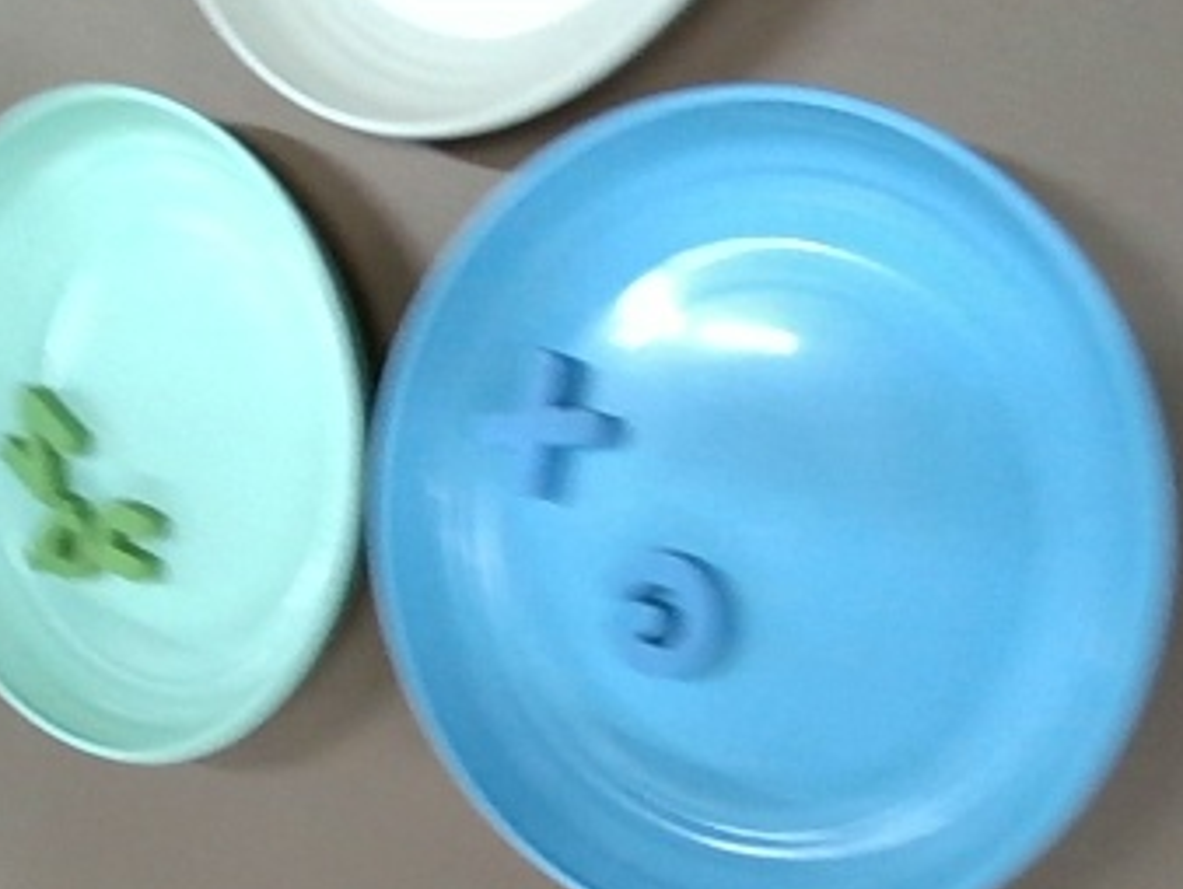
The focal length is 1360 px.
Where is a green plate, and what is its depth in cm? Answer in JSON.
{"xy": [110, 257], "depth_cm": 42.2}
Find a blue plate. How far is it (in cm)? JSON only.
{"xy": [771, 470], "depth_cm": 32.6}
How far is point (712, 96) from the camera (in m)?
0.302
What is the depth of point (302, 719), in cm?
41.5
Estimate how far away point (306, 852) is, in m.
0.422
